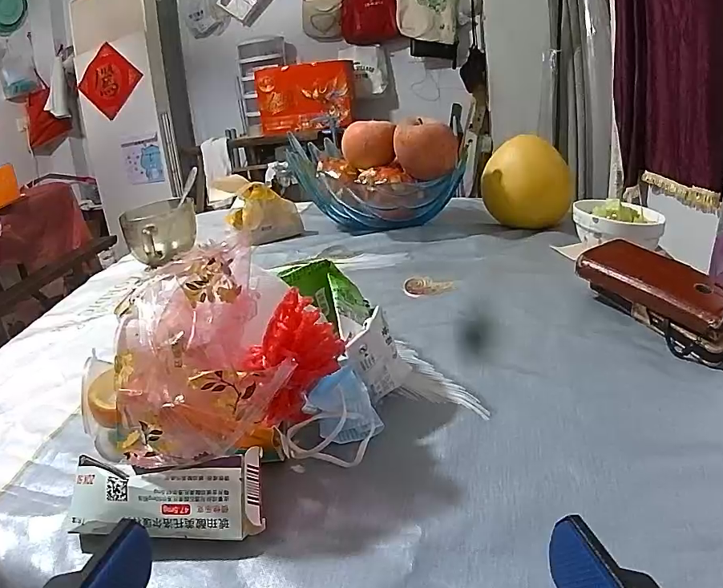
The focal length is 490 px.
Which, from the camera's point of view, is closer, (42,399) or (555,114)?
(42,399)

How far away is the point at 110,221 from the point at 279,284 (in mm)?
2807

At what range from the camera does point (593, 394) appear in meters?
0.292

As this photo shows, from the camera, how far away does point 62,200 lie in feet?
5.702

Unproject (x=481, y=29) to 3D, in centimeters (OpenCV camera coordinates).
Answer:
(56.9, -130.9, 210.7)

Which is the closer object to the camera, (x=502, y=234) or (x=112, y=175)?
(x=502, y=234)

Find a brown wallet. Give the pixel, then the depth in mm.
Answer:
(660, 287), 355 mm

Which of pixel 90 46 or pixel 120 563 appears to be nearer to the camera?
pixel 120 563

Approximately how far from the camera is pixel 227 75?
8.057 ft

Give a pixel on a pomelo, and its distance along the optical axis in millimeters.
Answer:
[527, 183], 602 millimeters

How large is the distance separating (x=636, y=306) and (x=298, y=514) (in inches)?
12.98

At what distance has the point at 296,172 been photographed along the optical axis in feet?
2.236

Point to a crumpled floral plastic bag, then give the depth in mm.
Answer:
(191, 359), 203 mm

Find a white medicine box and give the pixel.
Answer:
[167, 505]

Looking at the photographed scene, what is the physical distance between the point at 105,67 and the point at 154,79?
31.6 centimetres

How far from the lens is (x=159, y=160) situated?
239.8 centimetres

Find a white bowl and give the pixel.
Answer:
(611, 229)

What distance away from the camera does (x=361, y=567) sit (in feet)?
0.624

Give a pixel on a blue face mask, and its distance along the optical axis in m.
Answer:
(343, 411), 0.253 m

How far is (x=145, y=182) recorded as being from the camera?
2.465 meters

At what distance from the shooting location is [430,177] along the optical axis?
615 mm

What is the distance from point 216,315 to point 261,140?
216.1cm

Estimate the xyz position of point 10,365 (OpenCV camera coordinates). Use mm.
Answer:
(-356, 56, 407)
